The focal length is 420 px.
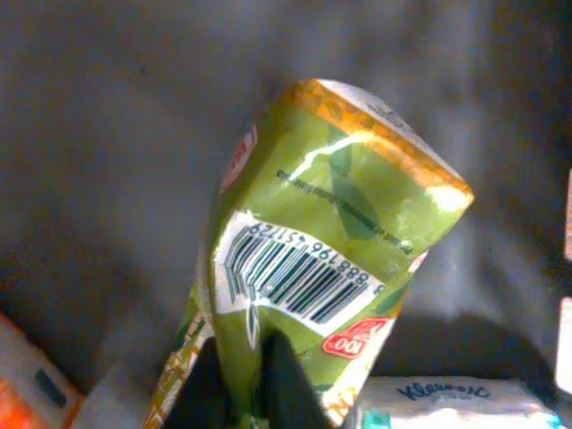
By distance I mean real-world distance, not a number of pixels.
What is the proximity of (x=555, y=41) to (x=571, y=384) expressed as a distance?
10.3 centimetres

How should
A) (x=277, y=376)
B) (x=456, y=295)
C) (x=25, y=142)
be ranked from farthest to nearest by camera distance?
(x=456, y=295)
(x=25, y=142)
(x=277, y=376)

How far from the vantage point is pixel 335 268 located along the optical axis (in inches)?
3.27

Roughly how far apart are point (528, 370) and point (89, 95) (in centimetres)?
16.1

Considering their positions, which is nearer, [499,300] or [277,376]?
[277,376]

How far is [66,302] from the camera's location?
0.122 m

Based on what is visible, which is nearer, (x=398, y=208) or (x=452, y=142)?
(x=398, y=208)

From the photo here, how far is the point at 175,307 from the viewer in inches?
4.99

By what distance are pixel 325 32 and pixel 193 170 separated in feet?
0.188

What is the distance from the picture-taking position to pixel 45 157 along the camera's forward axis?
0.389ft

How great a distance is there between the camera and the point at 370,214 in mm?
82

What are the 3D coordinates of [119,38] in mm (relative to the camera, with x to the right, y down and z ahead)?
(-49, -52, 119)

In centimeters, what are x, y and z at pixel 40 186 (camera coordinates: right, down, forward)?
(-7.3, -0.8, 11.9)

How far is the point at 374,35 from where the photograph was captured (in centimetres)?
12.9

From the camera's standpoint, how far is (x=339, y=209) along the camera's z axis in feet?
0.264

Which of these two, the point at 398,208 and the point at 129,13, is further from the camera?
the point at 129,13

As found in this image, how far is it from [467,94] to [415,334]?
7.7 centimetres

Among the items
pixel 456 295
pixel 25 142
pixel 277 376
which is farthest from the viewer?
pixel 456 295

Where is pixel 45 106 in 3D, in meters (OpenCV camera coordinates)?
(-0.071, -0.032, 0.117)

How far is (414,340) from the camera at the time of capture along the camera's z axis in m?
0.137

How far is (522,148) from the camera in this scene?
0.443ft

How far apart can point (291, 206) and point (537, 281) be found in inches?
3.90
